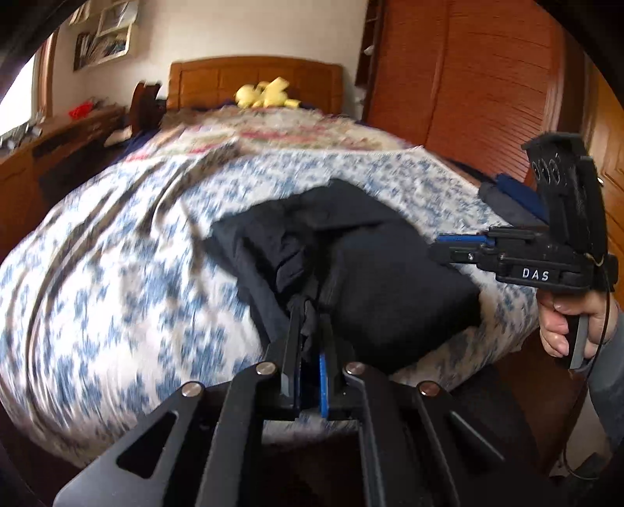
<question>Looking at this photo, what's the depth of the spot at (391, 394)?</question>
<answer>2.4 in.</answer>
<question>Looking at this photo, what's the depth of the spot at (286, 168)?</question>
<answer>25.0 in.</answer>
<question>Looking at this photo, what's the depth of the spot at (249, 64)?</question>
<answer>54.6 in.</answer>
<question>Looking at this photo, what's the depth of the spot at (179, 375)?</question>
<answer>6.3 in.</answer>
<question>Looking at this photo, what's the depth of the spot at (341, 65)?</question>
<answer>64.2 in.</answer>
